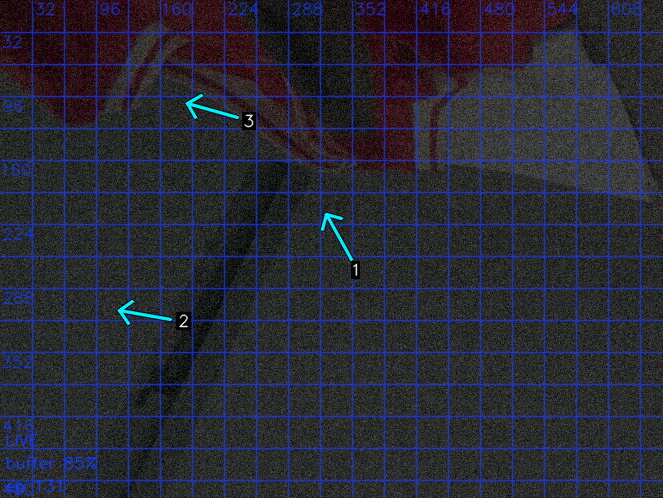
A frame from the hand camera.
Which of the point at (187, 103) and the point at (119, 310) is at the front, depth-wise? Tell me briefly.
The nearer one is the point at (187, 103).
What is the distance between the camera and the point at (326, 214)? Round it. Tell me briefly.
Estimated at 81 cm.
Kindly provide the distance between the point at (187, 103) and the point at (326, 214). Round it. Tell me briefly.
Looks like 35 cm.
